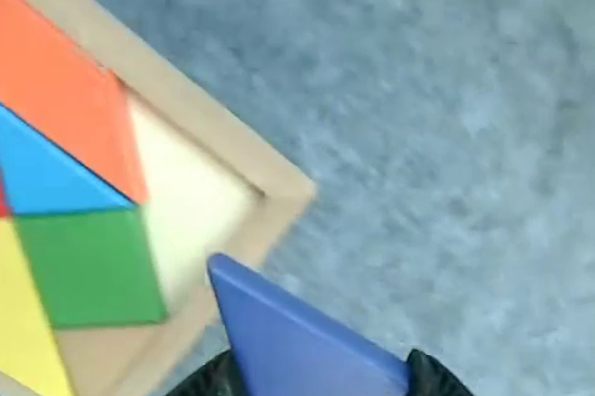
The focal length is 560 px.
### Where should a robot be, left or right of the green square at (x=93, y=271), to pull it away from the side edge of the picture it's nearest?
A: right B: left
A: right

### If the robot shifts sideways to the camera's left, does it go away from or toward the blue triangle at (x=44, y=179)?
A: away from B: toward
B: toward

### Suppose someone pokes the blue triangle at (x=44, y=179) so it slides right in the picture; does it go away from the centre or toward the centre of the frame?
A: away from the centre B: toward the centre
B: toward the centre

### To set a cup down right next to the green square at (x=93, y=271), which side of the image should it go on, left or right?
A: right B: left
B: left

